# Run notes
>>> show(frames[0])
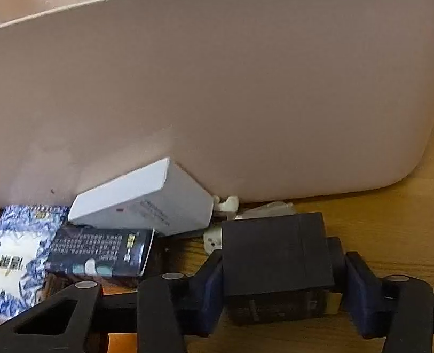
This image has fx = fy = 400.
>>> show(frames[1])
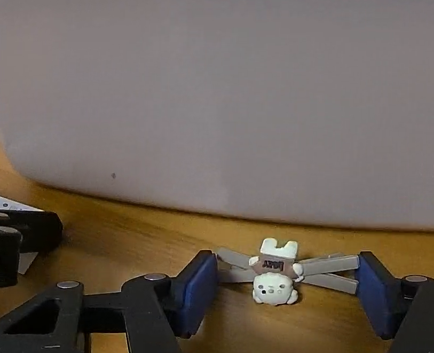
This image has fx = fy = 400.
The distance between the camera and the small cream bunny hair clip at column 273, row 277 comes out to 152 millimetres.
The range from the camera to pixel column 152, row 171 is 163 millimetres.
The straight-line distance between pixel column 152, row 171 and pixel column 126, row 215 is 48 millimetres.
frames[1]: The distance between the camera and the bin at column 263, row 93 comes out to 122 millimetres.
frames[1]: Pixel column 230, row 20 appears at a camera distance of 106 millimetres.
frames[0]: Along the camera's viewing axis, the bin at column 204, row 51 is 117 millimetres out.
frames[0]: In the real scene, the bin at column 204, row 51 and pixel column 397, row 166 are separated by 104 millimetres, point to point.
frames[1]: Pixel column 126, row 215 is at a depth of 201 millimetres.
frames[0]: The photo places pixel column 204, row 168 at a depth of 162 millimetres.
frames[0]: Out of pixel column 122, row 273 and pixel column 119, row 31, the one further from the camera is pixel column 122, row 273.
